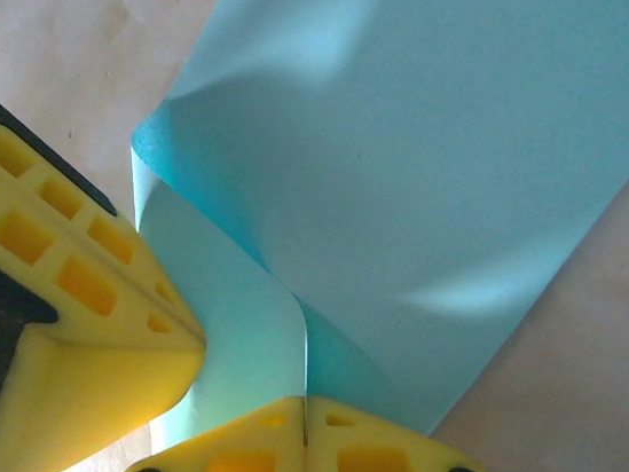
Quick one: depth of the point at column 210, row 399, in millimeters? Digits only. 104
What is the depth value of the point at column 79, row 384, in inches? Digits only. 2.5
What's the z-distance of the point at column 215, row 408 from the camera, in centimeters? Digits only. 10.3
